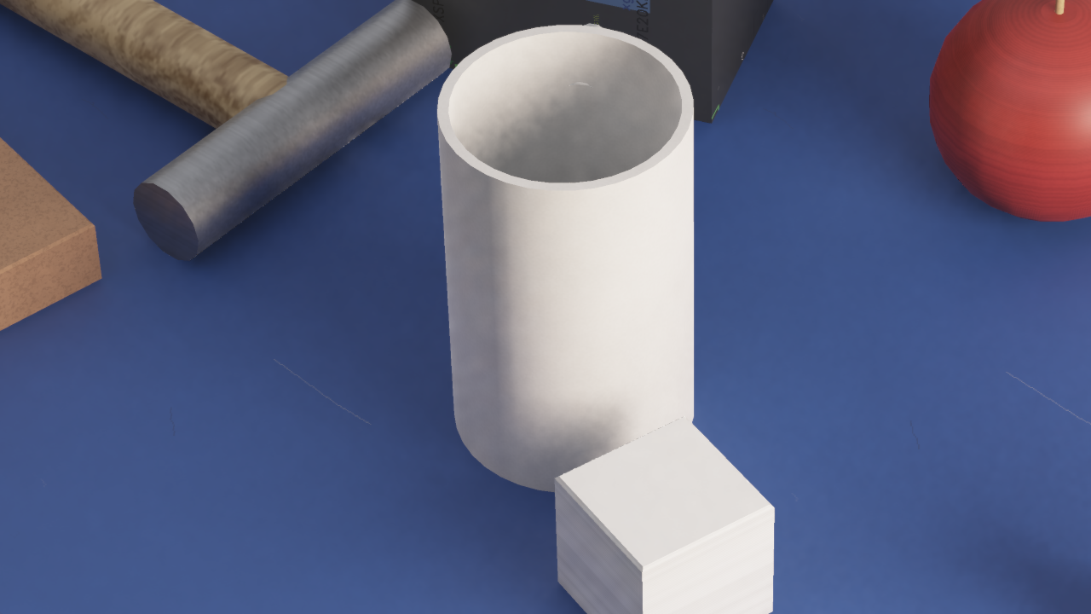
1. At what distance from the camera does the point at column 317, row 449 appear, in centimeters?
117.7 cm
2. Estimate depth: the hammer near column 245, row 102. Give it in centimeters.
125.4 cm
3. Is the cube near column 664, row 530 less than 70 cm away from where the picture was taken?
no
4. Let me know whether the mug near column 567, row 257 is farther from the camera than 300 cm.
no
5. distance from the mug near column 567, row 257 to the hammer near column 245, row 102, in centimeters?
18.5 cm
